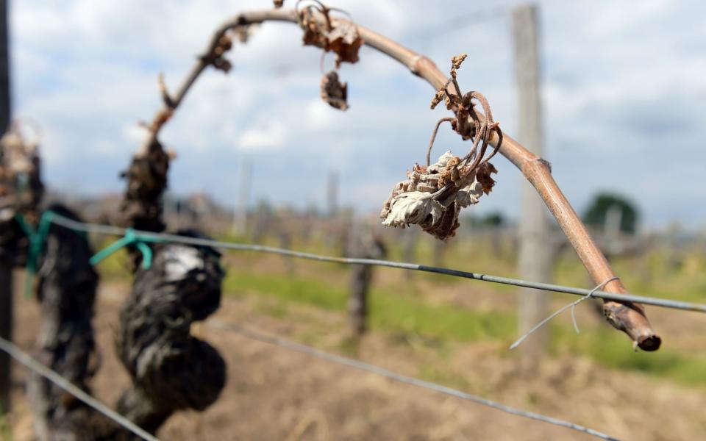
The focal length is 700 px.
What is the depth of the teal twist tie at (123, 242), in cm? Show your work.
Endpoints: (90, 258), (151, 262)
Physical size ≈ 5.0 cm
Size in pixels = √((151 − 90)² + (262 − 258)²) = 61 px
Distance = focal length × physical size / size in pixels = 700 × 5.0 / 61 = 57.4 cm
